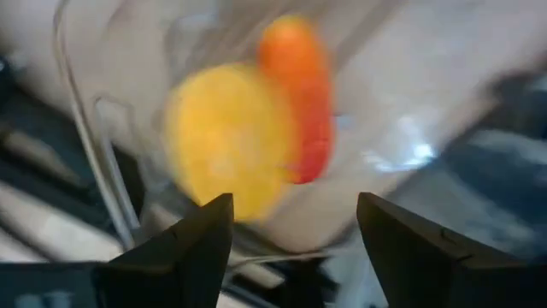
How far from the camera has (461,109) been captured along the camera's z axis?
0.809 feet

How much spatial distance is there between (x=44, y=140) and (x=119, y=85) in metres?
0.06

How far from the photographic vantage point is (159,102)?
0.22 meters

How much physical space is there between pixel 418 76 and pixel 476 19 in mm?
58

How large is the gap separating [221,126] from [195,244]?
106mm

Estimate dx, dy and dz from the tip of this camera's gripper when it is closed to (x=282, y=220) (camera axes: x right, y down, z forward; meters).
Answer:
(-0.003, 0.046, 0.172)

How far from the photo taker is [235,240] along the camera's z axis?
27.7 cm

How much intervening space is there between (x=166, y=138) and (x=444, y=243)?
0.21 meters

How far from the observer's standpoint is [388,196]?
11.01 inches

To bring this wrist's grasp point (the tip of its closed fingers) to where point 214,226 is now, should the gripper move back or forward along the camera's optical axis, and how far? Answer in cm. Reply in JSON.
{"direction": "back", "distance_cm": 3.2}

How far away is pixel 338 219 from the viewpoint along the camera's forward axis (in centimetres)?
28.9

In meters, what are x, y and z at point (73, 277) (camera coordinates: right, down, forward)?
(-0.025, 0.015, 0.034)

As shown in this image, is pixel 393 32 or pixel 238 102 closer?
pixel 238 102

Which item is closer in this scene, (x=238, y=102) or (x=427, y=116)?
(x=238, y=102)

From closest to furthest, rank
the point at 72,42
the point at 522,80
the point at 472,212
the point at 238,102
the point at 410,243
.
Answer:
the point at 410,243, the point at 238,102, the point at 72,42, the point at 522,80, the point at 472,212

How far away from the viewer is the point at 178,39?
0.20 metres

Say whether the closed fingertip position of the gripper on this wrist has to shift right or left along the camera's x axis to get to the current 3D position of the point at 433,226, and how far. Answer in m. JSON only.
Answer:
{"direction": "right", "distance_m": 0.034}

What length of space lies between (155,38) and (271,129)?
11.2 centimetres

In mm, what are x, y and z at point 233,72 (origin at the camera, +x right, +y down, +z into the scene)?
(-24, -48, 157)

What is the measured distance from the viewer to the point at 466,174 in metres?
0.28

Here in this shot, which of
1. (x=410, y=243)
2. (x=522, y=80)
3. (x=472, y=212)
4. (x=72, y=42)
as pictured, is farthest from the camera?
(x=472, y=212)

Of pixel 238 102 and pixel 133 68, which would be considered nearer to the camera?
pixel 238 102

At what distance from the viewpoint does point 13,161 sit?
0.21 meters

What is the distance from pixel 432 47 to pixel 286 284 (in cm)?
26.4

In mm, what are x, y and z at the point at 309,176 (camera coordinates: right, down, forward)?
(25, 15, 206)

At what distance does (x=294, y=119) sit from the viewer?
17.4 cm

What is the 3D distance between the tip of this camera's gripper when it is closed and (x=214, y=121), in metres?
0.08
